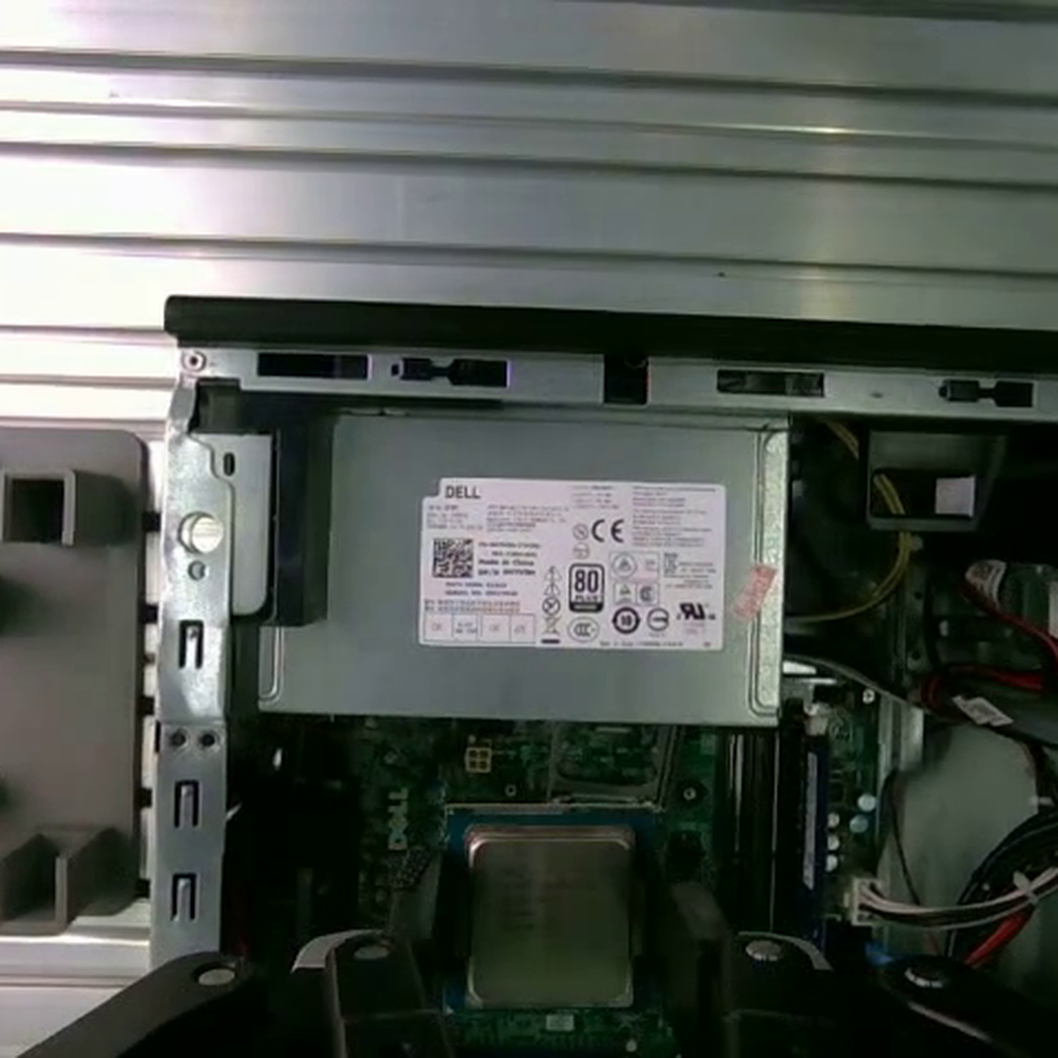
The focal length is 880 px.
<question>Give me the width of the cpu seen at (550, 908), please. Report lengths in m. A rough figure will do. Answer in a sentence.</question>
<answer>The cpu seen at (550, 908) has a width of 0.03 m.</answer>
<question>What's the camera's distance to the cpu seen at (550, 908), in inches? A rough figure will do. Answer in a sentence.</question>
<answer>The cpu seen at (550, 908) is at a depth of 6 in.</answer>
